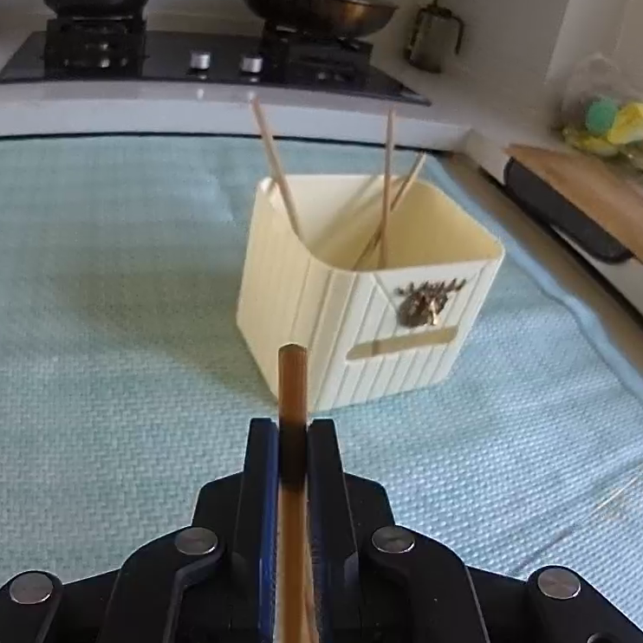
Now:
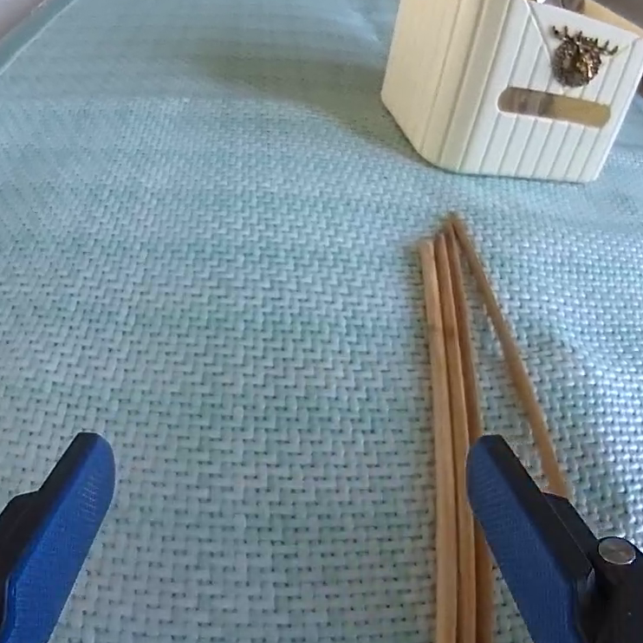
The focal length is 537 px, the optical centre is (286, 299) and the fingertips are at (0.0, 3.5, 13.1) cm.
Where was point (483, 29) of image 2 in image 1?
[333, 309]
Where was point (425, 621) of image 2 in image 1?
out of view
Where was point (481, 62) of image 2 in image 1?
[330, 334]
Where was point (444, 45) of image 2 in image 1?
[294, 308]
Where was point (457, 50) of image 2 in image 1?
[306, 317]
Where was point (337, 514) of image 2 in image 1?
out of view
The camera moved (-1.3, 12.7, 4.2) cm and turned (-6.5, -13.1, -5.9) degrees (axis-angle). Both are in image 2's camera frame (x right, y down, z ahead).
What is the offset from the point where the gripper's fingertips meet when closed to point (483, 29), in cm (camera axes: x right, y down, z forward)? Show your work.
Match in image 1: (333, 309)
Lens distortion: too large to triangulate
Depth ≈ 26.1 cm
Right of the camera ≈ 11.1 cm
Down from the camera ≈ -15.2 cm
From the fingertips = (right, down, depth) - fingertips = (11.1, -15.2, 26.1) - (0.0, 3.5, 13.1) = (11.1, -18.7, 13.0) cm
Between the fingers? no
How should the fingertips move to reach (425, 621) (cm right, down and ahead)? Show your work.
Match in image 1: out of view, so can't triangulate
Depth ≈ 14.2 cm
Right of the camera ≈ 4.4 cm
Down from the camera ≈ 10.1 cm
From the fingertips = (right, down, depth) - fingertips = (4.4, 10.1, 14.2) - (0.0, 3.5, 13.1) = (4.4, 6.6, 1.1) cm
Between the fingers? no
